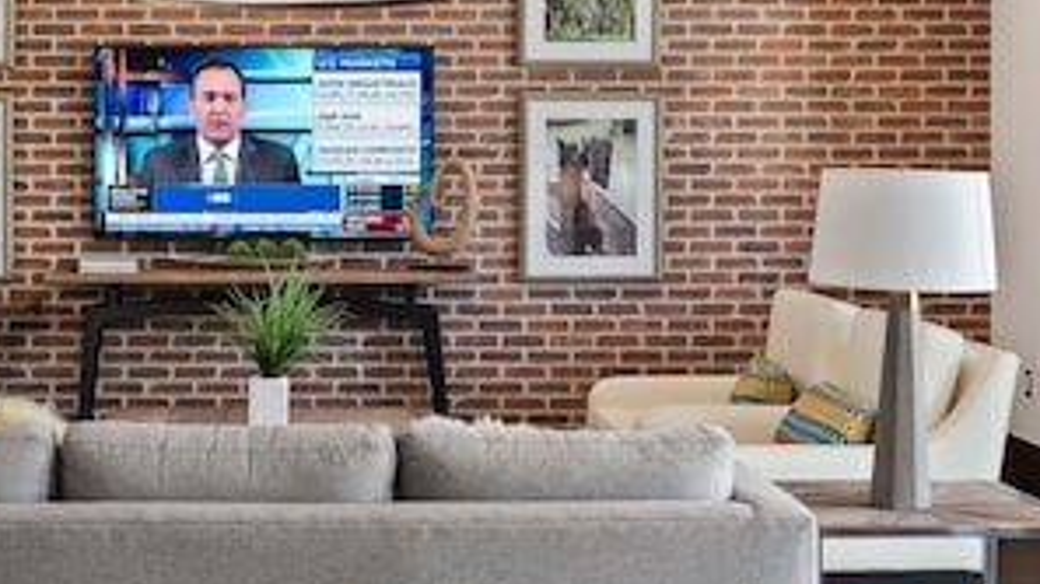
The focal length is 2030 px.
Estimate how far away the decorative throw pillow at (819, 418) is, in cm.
574.2
